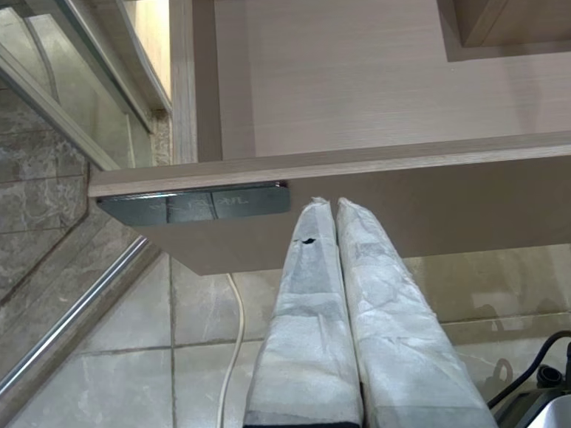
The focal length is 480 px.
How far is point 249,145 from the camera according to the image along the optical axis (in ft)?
1.530

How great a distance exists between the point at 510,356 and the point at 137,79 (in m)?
0.623

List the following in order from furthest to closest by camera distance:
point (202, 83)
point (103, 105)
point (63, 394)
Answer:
1. point (63, 394)
2. point (103, 105)
3. point (202, 83)

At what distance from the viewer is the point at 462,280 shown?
67.5cm

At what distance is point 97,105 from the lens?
527 millimetres

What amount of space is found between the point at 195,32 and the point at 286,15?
16.9cm

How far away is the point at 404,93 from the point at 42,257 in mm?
527

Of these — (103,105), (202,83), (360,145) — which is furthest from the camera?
(103,105)

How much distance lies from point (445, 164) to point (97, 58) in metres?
0.448

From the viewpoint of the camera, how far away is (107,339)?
65.0cm

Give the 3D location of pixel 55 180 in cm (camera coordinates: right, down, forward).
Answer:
(-33.8, -4.7, 70.7)

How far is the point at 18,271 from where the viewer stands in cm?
66.1

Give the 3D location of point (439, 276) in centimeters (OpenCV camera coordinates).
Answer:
(21.7, 9.1, 67.8)

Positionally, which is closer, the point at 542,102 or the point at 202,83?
the point at 202,83

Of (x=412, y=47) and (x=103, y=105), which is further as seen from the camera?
(x=103, y=105)

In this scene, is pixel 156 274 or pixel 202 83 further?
pixel 156 274

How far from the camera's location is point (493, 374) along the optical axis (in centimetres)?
63.4

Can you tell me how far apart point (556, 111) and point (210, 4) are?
355 mm

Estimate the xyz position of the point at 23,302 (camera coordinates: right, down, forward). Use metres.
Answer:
(-0.360, 0.123, 0.649)

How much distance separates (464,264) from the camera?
2.220 feet

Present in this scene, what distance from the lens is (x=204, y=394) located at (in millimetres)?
628

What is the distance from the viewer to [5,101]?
737mm

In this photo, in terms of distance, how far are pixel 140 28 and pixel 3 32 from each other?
24.6cm
